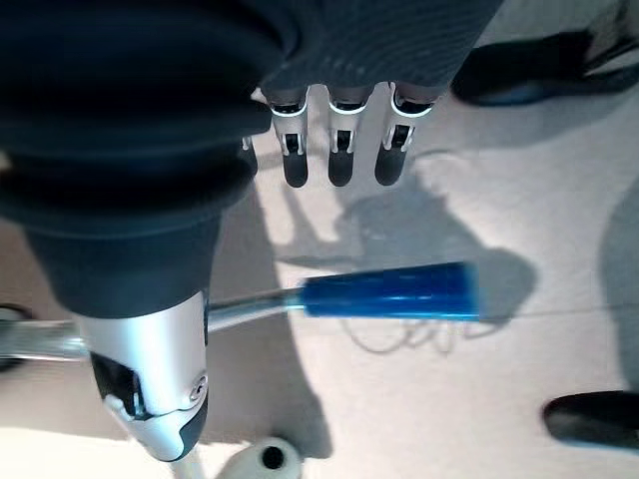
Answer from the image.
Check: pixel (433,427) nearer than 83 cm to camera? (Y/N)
Y
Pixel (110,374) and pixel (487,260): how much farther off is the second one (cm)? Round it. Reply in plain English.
By about 34 cm.
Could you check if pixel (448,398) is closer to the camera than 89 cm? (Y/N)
Y
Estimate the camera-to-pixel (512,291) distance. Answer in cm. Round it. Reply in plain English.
Around 45 cm.
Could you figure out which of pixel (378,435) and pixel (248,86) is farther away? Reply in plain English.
Pixel (378,435) is further.
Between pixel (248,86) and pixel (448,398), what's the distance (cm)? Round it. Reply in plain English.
Close to 56 cm.
